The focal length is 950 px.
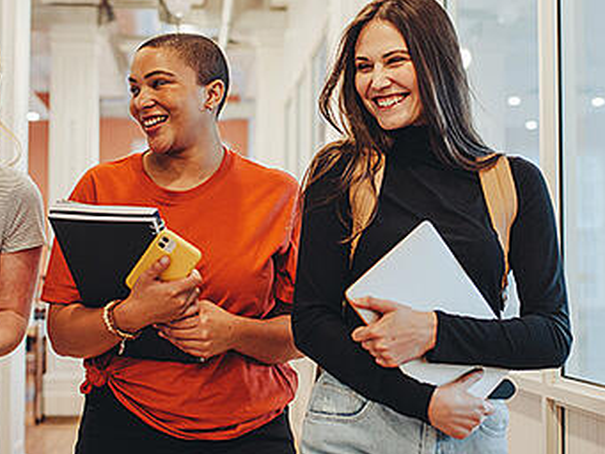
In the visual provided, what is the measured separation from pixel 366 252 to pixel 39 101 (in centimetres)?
1170

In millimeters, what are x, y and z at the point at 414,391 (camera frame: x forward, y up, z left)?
(1357, -236, -161)

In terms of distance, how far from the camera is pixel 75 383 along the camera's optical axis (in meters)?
7.36

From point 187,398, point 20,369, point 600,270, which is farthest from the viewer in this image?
point 20,369

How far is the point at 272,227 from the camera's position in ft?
5.72

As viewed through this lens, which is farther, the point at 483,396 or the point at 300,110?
the point at 300,110

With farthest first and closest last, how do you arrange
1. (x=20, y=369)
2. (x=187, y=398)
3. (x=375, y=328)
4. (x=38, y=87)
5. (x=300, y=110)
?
1. (x=38, y=87)
2. (x=300, y=110)
3. (x=20, y=369)
4. (x=187, y=398)
5. (x=375, y=328)

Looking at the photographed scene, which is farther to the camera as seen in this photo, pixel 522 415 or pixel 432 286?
pixel 522 415

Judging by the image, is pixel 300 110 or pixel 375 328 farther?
pixel 300 110

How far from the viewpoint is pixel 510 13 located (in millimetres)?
2546

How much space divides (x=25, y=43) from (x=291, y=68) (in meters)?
3.63

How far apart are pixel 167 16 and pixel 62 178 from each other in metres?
1.55

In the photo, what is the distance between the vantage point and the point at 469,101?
61.8 inches

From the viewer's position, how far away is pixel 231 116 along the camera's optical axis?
42.5 feet

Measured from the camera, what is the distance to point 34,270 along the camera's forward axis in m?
1.76

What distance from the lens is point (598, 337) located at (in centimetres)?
202

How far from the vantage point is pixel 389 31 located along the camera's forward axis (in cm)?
153

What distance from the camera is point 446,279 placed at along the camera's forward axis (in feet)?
4.56

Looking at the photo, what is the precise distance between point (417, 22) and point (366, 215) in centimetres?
32

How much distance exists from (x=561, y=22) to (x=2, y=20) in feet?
7.90

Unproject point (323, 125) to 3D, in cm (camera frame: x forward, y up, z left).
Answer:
(545, 58, -12)

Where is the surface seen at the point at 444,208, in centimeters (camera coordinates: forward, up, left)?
(147, 3, -22)

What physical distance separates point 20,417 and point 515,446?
7.56ft
